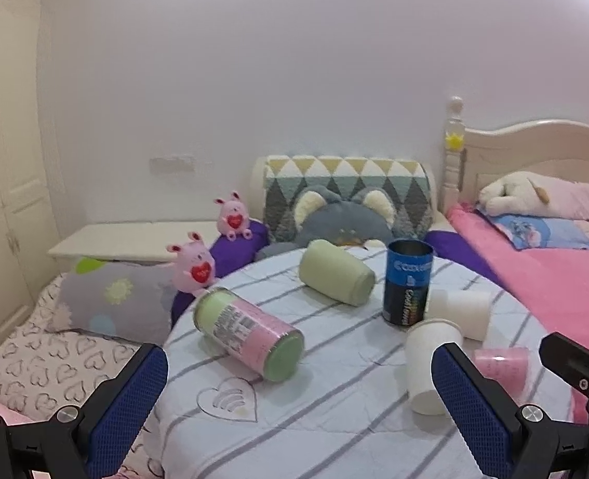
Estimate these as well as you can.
Input: Measure the straight-line distance from the spot at pixel [55, 211] to the spot at pixel [115, 159]. [centimetres] Reply in plain English.
Output: A straight line from the spot at pixel [55, 211] to the spot at pixel [115, 159] would be 66.0 cm long.
Input: If I'm looking through this camera, how far away is the spot at pixel [115, 159] (centimetres)? Reply in plain English.
Output: Looking through the camera, the spot at pixel [115, 159] is about 147.5 cm away.
Input: what depth is the spot at pixel [290, 204] at
[centimetres] Reply in plain English.
Output: The distance from the camera to the spot at pixel [290, 204] comes out to 122.4 cm.
Input: How far back from the lens is the spot at pixel [418, 38] (centimetres)? Reply in plain English.
Output: In this image, the depth of the spot at pixel [418, 38] is roughly 110.0 cm.
Input: How far off is the spot at pixel [55, 211] from whoever took this picture (centimetres)? Reply in plain English.
Output: From where the picture was taken, the spot at pixel [55, 211] is about 164.1 cm away.
Input: Not the pixel distance, the real one: how far is the spot at pixel [145, 364] from the spot at pixel [418, 38] (centimetres)? Reply in plain English.
Output: The distance of the spot at pixel [145, 364] from the spot at pixel [418, 38] is about 147.7 cm.
Input: Need the closer of the spot at pixel [37, 314] and the spot at pixel [145, 364] to the camera. Reply in plain English.
Output: Of the spot at pixel [37, 314] and the spot at pixel [145, 364], the shallower in depth is the spot at pixel [145, 364].
Input: Does the spot at pixel [508, 200] fall at a range of less than 76 cm from the camera? Write 1 for yes and 0 for no.
Output: 0
